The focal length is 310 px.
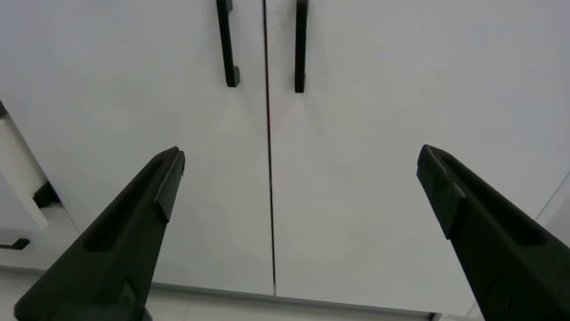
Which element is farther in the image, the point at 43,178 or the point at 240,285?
the point at 240,285

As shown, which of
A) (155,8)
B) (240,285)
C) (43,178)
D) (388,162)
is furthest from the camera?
(240,285)

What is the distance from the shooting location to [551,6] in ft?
1.01

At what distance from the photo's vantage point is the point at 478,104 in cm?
37.7

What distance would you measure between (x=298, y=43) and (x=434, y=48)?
0.495 ft

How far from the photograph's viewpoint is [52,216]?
1.944ft

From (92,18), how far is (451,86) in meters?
0.43

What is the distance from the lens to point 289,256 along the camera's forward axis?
59.6 centimetres

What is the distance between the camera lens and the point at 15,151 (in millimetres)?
490

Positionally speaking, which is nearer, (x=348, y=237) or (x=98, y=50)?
(x=98, y=50)

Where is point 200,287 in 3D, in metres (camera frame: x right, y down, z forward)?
(-0.193, 0.287, 0.696)

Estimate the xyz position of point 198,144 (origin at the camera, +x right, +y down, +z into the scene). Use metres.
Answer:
(-0.127, -0.022, 0.452)

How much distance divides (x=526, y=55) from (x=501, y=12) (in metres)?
0.06

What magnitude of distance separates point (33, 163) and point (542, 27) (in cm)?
73.4

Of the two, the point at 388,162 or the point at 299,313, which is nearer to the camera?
the point at 388,162

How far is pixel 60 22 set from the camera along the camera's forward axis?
36.0cm

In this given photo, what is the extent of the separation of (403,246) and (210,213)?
1.125ft

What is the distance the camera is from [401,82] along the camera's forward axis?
0.37 meters

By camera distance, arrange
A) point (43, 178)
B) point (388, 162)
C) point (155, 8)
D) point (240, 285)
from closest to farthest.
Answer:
1. point (155, 8)
2. point (388, 162)
3. point (43, 178)
4. point (240, 285)

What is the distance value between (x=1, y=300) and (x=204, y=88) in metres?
0.78

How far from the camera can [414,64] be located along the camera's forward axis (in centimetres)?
35.5

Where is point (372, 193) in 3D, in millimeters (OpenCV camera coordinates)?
(134, 51, 478)

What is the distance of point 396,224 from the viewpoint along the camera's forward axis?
514mm
